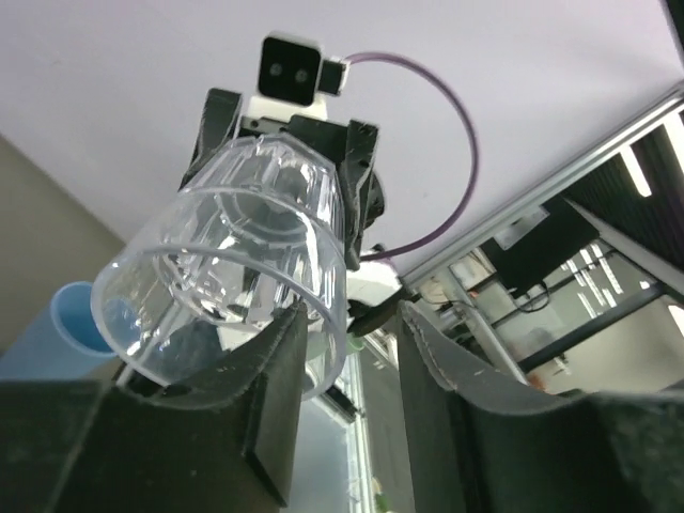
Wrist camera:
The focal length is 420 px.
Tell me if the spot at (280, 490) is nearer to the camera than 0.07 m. no
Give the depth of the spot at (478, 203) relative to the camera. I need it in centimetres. The spot at (478, 203) sits about 79.2 cm away.
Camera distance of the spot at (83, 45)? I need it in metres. Approximately 0.636 m.
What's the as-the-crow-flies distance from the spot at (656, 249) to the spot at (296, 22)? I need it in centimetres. Straight line: 412.8 cm.
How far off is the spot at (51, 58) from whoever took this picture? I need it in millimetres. It's about 641 mm away.
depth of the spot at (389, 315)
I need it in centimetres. The depth is 62.7 cm.
